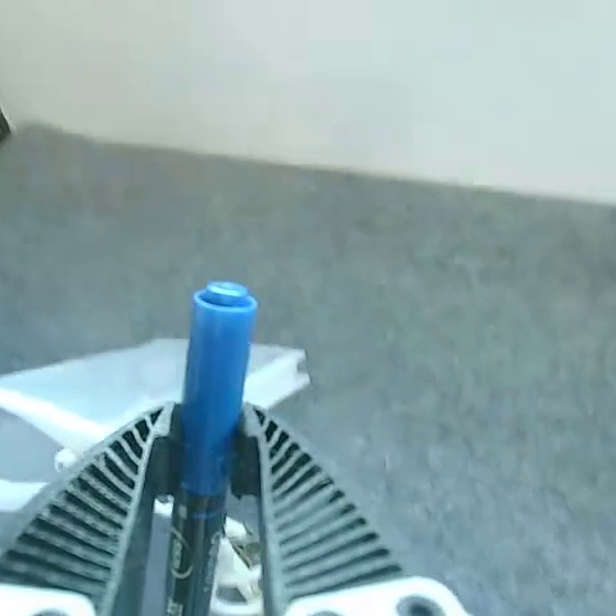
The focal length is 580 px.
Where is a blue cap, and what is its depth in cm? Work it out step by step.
Location: (225, 307)
Opposite edges: (196, 493), (228, 282)
Size in pixels = sqrt((228 - 196)^2 + (493 - 282)^2) = 213 px
Actual size: about 4.7 cm
Distance from the camera = focal length * actual size / size in pixels = 580 * 4.7 / 213 = 12.8 cm
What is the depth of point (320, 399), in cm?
39.0
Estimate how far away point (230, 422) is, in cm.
12.5
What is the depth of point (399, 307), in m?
0.425
